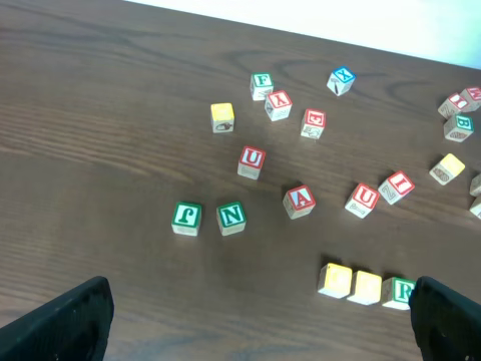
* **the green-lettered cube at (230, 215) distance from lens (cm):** 39
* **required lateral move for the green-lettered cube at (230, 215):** left
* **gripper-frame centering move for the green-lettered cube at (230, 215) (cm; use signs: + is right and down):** (-3, 14)
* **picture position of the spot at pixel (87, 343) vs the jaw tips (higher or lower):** lower
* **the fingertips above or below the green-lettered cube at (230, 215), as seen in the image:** below
